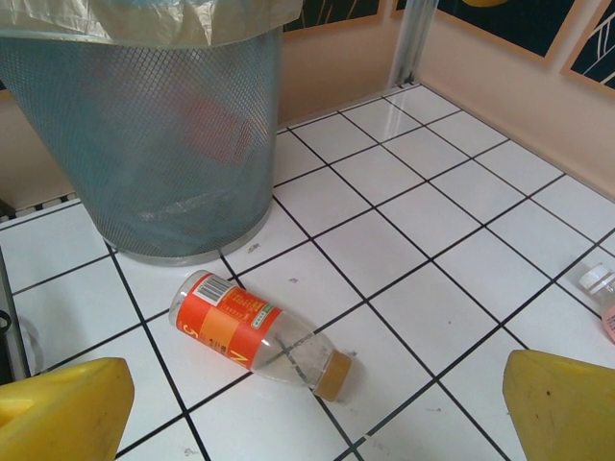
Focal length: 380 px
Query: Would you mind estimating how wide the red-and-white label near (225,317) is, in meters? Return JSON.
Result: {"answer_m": 0.053}
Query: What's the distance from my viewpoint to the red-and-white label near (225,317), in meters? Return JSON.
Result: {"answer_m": 0.311}
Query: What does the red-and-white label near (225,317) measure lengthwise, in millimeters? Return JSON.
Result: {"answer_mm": 74}
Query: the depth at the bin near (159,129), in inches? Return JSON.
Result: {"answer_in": 10.8}
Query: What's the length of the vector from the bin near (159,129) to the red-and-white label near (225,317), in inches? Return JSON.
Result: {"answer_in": 6.1}
